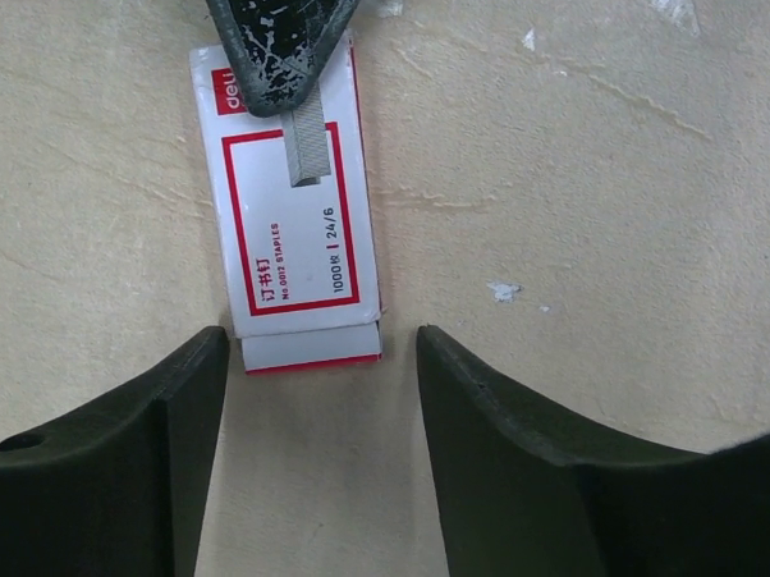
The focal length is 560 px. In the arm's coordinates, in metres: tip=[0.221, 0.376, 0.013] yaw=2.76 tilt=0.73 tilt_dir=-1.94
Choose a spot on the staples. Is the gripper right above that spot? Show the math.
Staples: pixel (298, 219)
Where the gripper would land: (320, 335)
Gap right in the picture ≈ -0.005 m
Gap up in the picture ≈ 0.032 m
Picture right, in the arm's axes = (cos(yaw), sin(yaw)) = (cos(2.76), sin(2.76)) = (-0.928, 0.372)
Picture up, in the arm's axes = (-sin(yaw), cos(yaw)) = (-0.372, -0.928)
Move = gap right × picture right + gap up × picture up = -0.005 × (-0.928, 0.372) + 0.032 × (-0.372, -0.928) = (-0.007, -0.032) m
Target = tip + move = (0.221, 0.376) + (-0.007, -0.032) = (0.214, 0.344) m
Length of the move = √((-0.007)² + (-0.032)²) = 0.033 m
Lined up (within 0.02 m)? 0.033 ≥ 0.02, so no
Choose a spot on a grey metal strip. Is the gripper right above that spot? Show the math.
Grey metal strip: pixel (303, 155)
Where the gripper would land: (320, 335)
Gap right in the picture ≈ -0.004 m
Gap up in the picture ≈ 0.047 m
Picture right, in the arm's axes = (cos(yaw), sin(yaw)) = (cos(2.76), sin(2.76)) = (-0.928, 0.372)
Picture up, in the arm's axes = (-sin(yaw), cos(yaw)) = (-0.372, -0.928)
Move = gap right × picture right + gap up × picture up = -0.004 × (-0.928, 0.372) + 0.047 × (-0.372, -0.928) = (-0.014, -0.045) m
Target = tip + move = (0.221, 0.376) + (-0.014, -0.045) = (0.207, 0.331) m
Length of the move = √((-0.014)² + (-0.045)²) = 0.047 m
Lined up (within 0.02 m)? 0.047 ≥ 0.02, so no
